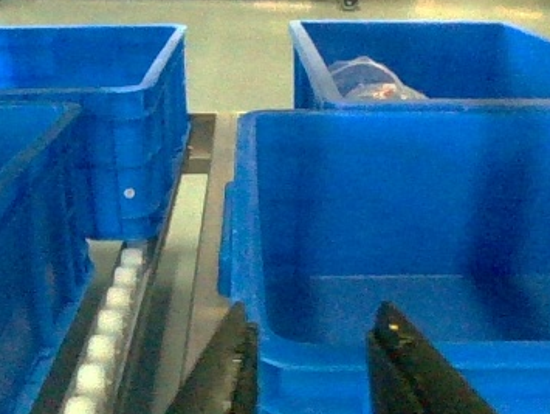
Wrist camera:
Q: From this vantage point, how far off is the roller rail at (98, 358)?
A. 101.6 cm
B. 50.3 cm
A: B
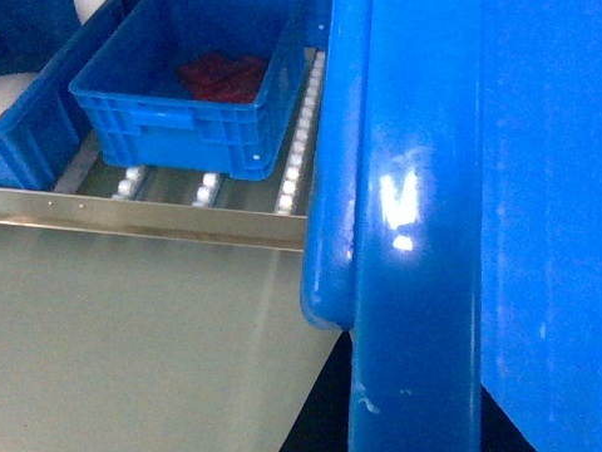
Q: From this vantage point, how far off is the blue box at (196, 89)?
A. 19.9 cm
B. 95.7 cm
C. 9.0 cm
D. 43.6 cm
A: B
